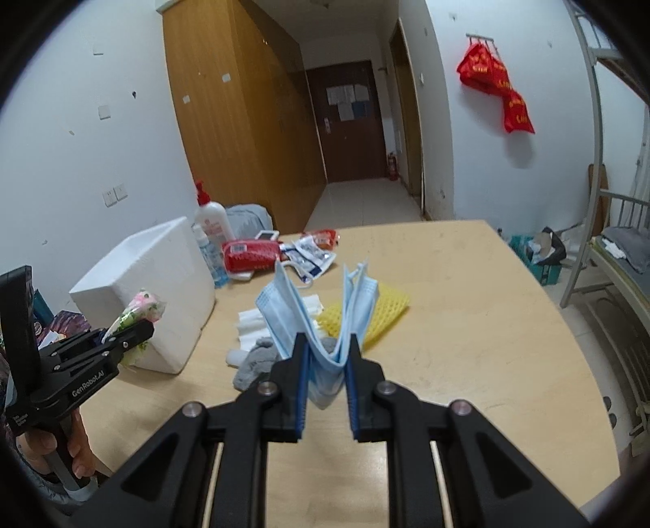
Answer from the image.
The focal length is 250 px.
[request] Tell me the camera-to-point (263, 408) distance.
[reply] Around 6.7 centimetres.
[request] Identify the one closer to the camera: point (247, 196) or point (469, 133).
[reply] Point (469, 133).
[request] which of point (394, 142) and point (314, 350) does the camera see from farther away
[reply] Point (394, 142).
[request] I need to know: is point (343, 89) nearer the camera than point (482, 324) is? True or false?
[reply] False.
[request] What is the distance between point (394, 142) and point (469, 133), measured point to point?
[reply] Around 263.2 centimetres.
